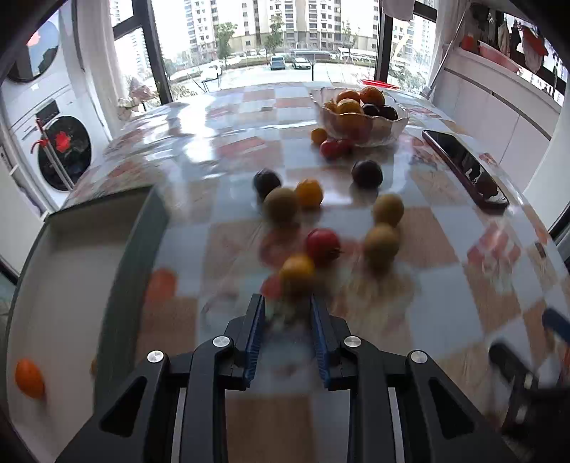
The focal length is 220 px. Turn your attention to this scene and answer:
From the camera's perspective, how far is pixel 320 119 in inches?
8.92

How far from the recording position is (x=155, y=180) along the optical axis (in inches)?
8.61

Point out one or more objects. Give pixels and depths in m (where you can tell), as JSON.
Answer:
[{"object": "grey tray", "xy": [143, 249], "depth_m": 0.136}, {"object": "small yellow-orange fruit", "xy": [298, 269], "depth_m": 0.123}, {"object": "red fruit", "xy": [322, 244], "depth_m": 0.134}, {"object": "checkered table", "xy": [410, 313], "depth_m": 0.121}, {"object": "dark phone", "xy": [463, 166], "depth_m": 0.209}, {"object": "glass bowl", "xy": [363, 123]}]

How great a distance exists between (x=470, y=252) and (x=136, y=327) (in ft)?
0.884

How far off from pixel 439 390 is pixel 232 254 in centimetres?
14.5

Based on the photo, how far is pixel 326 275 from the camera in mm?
141

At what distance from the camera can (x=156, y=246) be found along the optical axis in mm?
157

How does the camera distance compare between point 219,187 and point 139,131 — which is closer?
point 219,187

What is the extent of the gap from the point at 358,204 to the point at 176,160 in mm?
223

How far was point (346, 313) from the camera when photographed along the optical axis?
0.125 meters

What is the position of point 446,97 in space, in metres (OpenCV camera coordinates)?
(1.243, -1.140, 1.085)

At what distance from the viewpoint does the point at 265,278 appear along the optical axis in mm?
142

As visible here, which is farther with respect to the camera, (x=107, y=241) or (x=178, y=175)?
(x=178, y=175)

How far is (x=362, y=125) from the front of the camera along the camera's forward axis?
0.663 feet

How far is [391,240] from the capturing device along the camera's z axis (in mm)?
128

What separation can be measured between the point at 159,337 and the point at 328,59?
135.26 inches

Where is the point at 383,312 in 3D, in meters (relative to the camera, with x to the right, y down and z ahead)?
(0.060, 0.043, 0.123)
